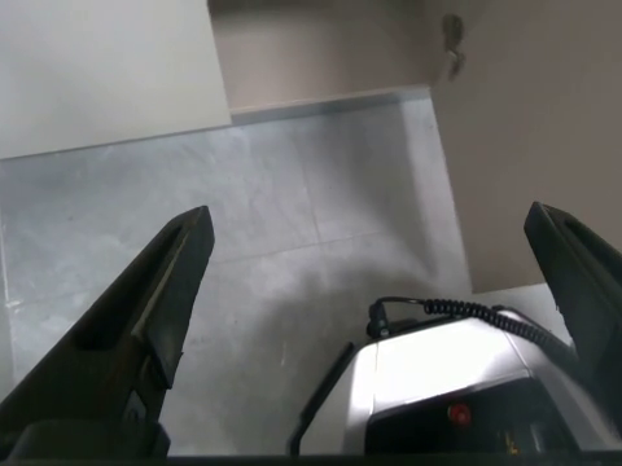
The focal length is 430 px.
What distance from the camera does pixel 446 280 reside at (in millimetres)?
765

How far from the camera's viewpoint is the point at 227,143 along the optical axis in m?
0.754

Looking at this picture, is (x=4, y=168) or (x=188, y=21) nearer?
(x=188, y=21)

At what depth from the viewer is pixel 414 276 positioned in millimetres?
762

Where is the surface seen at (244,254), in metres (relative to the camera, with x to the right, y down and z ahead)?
(-0.114, 0.036, 0.737)

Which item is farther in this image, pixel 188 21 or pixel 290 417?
pixel 290 417

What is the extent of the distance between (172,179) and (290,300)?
0.943ft

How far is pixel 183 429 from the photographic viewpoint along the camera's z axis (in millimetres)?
684

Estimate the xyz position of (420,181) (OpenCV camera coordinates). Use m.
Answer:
(0.208, -0.099, 0.792)

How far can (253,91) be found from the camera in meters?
0.669

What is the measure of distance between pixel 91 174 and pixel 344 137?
0.435 meters

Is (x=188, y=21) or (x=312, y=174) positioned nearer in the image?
(x=188, y=21)

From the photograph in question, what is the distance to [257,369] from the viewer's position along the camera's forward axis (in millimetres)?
706

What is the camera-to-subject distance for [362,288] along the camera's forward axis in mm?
749

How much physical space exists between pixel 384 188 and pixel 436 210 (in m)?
0.108

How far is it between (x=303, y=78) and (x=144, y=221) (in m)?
0.354

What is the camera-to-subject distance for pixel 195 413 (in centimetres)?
68.5

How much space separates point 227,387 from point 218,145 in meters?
0.411

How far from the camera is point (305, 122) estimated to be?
787mm

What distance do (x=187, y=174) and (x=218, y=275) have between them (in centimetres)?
18.0

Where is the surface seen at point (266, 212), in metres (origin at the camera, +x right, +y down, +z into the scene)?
(-0.078, -0.037, 0.750)
